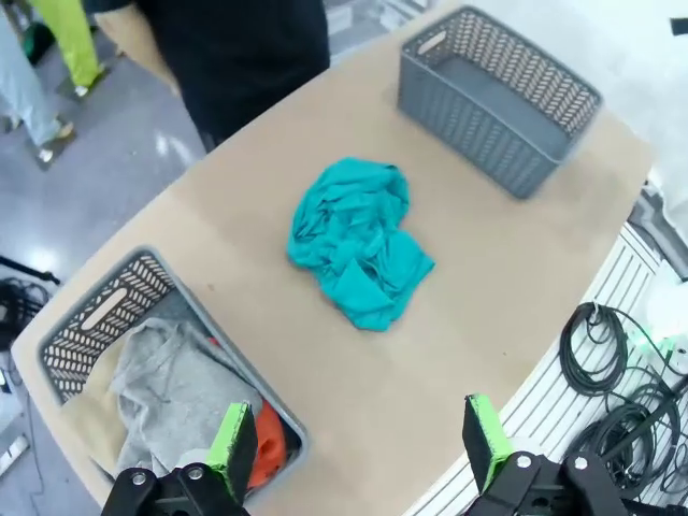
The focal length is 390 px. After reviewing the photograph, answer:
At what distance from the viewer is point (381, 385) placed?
481 mm

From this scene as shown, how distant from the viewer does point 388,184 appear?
1.848 ft

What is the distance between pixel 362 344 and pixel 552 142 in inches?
19.03

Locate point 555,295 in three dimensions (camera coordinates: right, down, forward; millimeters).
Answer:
(319, 56, 523)

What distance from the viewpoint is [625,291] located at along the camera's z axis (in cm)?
67.0

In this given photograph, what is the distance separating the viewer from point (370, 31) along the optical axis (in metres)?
1.865

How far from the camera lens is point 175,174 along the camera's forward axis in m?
1.573

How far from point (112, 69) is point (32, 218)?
99.7 cm

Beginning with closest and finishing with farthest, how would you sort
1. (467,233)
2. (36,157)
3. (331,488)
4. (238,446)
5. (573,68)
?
(238,446) < (331,488) < (467,233) < (573,68) < (36,157)

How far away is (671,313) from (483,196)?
494mm

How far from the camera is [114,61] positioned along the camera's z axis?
186.4 cm

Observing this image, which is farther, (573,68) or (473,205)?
(573,68)

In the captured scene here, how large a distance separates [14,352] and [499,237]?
0.820 m

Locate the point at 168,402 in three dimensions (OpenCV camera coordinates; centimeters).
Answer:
(-17.0, 14.1, 33.7)

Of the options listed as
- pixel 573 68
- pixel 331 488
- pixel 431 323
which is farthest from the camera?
pixel 573 68

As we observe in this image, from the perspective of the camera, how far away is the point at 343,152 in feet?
1.962

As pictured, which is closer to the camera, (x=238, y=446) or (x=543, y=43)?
(x=238, y=446)

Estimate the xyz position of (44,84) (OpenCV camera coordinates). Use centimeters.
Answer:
(-196.6, -114.5, 184.3)

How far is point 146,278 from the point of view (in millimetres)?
457

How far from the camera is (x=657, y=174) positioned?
1445 mm

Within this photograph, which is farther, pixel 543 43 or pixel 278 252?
pixel 543 43

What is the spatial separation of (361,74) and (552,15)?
1406 mm

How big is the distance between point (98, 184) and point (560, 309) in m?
1.854
